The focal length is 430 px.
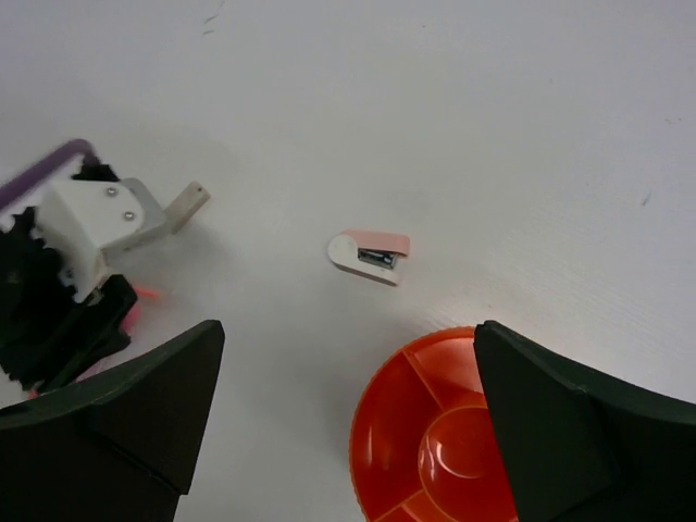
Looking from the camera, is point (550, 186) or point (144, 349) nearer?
point (550, 186)

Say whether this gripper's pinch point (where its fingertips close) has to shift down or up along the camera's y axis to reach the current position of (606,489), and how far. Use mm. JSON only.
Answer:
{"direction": "down", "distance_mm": 17}

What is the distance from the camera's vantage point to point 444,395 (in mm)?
259

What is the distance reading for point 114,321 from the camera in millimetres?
276

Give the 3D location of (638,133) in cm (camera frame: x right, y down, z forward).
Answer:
(24.3, -11.4, 36.3)

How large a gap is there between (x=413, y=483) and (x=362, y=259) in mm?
179

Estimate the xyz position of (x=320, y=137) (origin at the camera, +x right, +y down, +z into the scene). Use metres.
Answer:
(-0.035, -0.126, 0.418)

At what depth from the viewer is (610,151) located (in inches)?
14.35

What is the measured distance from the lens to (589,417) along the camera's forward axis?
7.8cm

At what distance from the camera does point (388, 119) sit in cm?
40.9

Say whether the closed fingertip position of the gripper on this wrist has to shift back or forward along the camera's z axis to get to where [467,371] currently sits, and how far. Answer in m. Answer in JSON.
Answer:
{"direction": "forward", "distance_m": 0.115}

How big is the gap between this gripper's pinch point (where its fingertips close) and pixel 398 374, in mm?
133

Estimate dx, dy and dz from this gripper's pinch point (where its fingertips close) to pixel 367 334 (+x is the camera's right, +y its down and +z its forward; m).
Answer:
(0.012, 0.037, 0.220)

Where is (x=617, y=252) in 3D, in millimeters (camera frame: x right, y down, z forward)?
(213, -11, 346)

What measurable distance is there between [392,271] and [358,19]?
27.4 cm

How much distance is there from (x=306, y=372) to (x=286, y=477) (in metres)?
0.09

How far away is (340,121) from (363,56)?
0.07 metres

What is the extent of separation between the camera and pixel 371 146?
0.41 metres

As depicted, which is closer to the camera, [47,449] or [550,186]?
[47,449]

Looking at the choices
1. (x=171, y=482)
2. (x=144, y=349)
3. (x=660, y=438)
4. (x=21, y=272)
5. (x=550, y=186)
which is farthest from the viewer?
(x=144, y=349)

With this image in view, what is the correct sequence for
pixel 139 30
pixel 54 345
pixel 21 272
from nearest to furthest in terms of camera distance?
pixel 21 272, pixel 54 345, pixel 139 30

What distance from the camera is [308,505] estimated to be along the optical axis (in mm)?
347

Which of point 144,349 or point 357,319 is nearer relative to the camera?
point 357,319

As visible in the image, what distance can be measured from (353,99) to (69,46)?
367 mm

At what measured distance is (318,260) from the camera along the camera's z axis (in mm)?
391

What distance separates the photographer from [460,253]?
0.37 metres

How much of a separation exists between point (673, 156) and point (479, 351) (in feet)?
1.08
